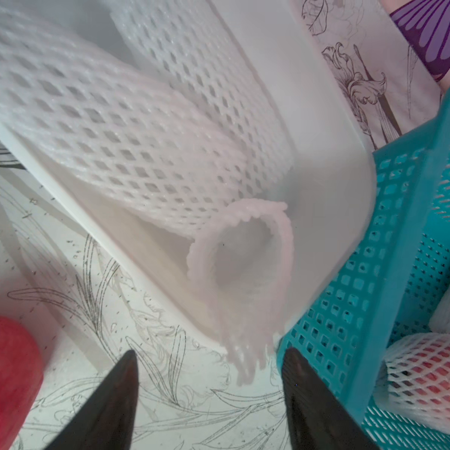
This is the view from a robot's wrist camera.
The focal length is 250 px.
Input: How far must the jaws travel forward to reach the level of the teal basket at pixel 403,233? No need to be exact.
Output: 0.05 m
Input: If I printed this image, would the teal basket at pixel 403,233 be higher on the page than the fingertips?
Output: yes
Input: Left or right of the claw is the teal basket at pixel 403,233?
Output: right
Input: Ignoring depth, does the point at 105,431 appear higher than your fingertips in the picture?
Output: no
